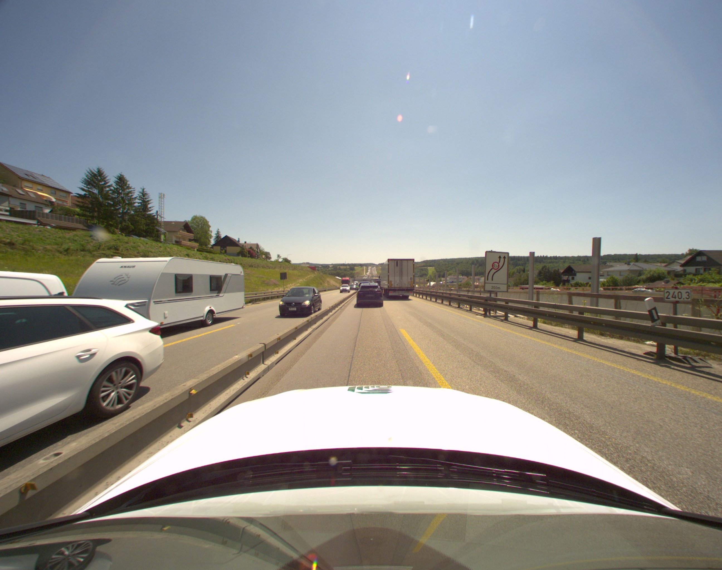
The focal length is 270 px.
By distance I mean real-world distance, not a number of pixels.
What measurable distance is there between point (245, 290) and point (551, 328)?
12941 millimetres

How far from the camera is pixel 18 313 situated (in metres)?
2.36

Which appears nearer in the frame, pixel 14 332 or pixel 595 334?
pixel 14 332

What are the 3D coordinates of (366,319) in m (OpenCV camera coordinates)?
(0.00, 1.54, 11.65)

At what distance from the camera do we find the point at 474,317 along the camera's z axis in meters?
12.2

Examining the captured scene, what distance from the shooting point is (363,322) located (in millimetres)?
10826

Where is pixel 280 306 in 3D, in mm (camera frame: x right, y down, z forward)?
(-6359, 1654, 20101)

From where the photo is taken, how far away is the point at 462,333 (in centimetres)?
825

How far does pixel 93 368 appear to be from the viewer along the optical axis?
2938 mm

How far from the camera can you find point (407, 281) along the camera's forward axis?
85.5 ft

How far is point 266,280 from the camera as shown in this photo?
5779cm

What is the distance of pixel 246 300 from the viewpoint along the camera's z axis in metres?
13.5

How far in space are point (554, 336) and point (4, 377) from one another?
1010 cm

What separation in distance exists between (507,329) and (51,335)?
394 inches

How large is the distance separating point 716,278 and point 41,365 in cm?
9055

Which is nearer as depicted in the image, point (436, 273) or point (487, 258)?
point (487, 258)

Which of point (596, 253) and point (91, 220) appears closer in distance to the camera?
point (596, 253)

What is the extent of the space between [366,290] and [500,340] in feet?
35.9

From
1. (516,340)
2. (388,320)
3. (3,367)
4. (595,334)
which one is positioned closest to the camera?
(3,367)

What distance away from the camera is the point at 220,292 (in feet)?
36.6

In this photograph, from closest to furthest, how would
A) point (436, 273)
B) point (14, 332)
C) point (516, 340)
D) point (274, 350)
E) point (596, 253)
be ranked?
point (14, 332), point (274, 350), point (516, 340), point (596, 253), point (436, 273)

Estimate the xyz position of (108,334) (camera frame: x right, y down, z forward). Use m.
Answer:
(-3.04, 0.59, 3.19)

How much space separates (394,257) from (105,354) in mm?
24037
